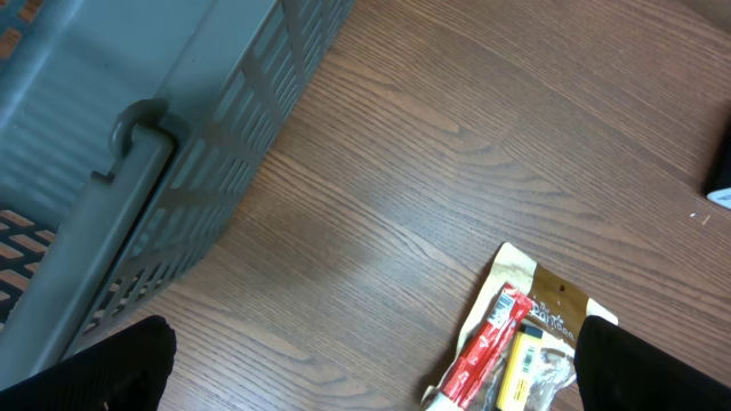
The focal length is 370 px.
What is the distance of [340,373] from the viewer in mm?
380

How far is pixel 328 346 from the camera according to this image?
37.9 cm

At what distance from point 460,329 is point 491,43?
12.05 inches

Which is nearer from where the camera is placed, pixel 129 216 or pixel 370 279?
pixel 129 216

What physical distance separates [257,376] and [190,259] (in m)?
0.156

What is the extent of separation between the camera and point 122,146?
112 millimetres

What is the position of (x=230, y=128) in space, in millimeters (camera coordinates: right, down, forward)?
(-71, -41, 192)

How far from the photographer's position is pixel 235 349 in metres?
0.373

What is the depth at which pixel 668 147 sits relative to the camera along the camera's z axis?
0.409m

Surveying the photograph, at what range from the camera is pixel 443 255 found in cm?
38.9

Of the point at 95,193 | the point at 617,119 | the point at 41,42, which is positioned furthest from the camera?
the point at 617,119

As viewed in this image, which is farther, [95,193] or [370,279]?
[370,279]

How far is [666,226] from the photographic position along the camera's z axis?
40.7 centimetres

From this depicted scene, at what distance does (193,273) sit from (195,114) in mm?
289

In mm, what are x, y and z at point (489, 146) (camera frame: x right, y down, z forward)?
(130, -64, 395)

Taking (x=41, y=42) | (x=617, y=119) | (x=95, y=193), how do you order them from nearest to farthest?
(x=95, y=193)
(x=41, y=42)
(x=617, y=119)

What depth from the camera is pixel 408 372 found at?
1.262 feet

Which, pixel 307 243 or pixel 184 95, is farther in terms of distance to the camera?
pixel 307 243

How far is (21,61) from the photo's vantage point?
33.5 centimetres

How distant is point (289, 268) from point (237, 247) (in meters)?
0.057

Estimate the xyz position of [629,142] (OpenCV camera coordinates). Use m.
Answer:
(0.290, -0.071, 0.406)

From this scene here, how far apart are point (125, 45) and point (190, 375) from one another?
12.94 inches

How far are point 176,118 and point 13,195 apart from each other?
33.8 centimetres
